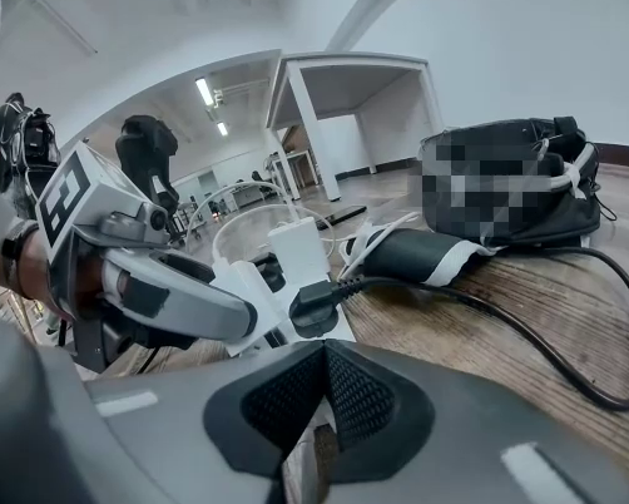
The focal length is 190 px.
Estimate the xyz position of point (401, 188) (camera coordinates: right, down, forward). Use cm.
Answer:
(36.0, -26.5, 71.3)

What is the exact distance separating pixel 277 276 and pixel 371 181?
4.219 ft

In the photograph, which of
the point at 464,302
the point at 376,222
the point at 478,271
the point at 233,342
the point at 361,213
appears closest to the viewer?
the point at 233,342

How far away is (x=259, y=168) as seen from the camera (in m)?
5.88

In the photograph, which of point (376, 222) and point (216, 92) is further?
point (216, 92)

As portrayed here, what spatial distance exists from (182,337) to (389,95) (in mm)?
1953

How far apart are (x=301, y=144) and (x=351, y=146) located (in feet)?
6.83

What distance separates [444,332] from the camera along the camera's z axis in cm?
12.1

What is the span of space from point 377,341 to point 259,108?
6903mm

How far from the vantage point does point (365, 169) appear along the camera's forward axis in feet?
7.09

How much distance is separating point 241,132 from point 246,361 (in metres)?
6.99

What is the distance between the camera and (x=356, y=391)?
2.85 inches

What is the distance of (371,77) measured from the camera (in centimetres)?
95.8

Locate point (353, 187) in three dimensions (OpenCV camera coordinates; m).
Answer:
(0.269, -0.446, 1.239)

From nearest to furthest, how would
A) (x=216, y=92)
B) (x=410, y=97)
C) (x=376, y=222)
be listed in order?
(x=376, y=222), (x=410, y=97), (x=216, y=92)

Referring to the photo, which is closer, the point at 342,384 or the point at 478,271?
the point at 342,384

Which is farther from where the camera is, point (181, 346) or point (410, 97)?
point (410, 97)

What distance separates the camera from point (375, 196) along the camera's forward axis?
725 millimetres

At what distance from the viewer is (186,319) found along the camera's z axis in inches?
3.67

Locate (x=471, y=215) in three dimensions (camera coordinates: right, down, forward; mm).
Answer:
(175, -41, 168)

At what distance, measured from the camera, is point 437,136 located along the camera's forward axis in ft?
1.35

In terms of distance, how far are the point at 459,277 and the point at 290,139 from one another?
503.5 centimetres

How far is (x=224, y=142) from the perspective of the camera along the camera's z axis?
17.451 ft
